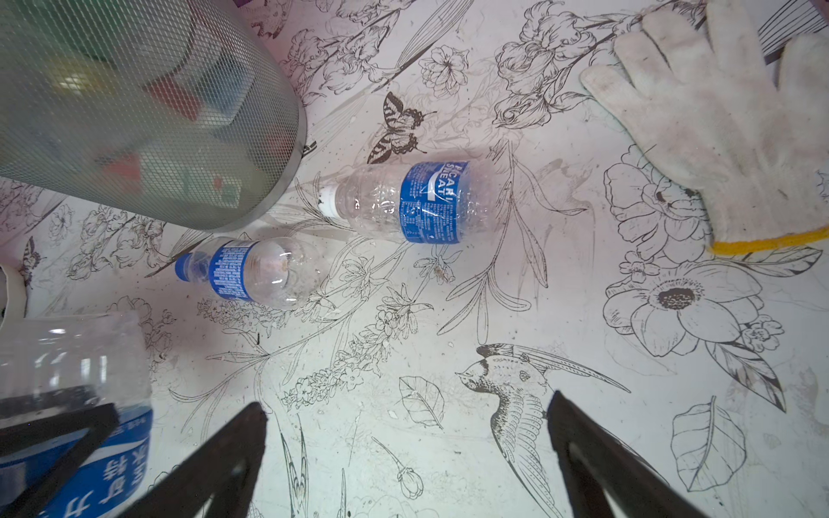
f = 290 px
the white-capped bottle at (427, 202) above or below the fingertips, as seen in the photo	above
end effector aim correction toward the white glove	255mm right; 62mm up
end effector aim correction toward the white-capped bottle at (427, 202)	14mm right; 21mm up
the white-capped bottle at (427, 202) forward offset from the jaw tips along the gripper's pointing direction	155mm
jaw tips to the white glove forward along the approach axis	181mm
